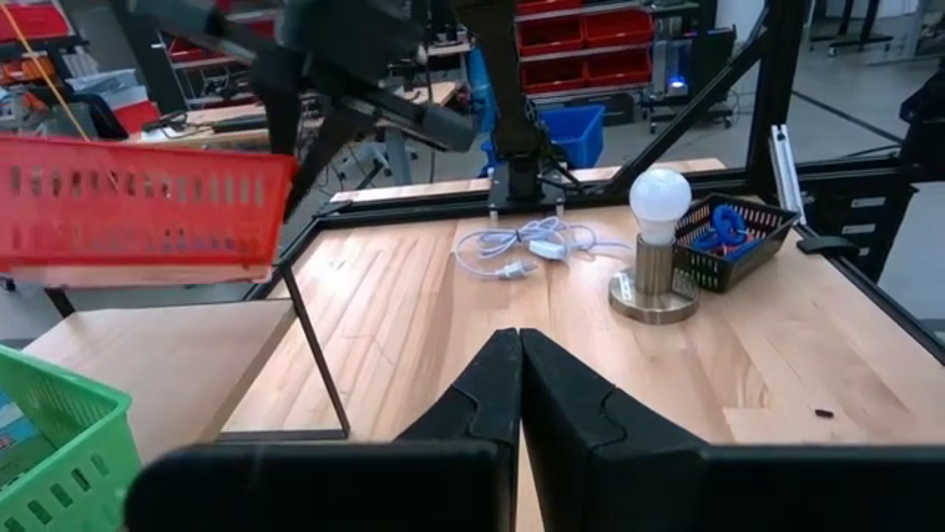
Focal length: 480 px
Q1. Because of the green basket located at (64, 497), which side of the frame is the risky lane, right or left?
(A) left (B) right
A1. A

Q2. If the green basket located at (64, 497) were nudged away from the picture's centre line, which way would it travel, left or right?
(A) left (B) right
A2. A

Q3. Which side edge of the image, right or left, would the white bulb reach first if pushed sideways along the shortest route out?
(A) right (B) left
A3. A

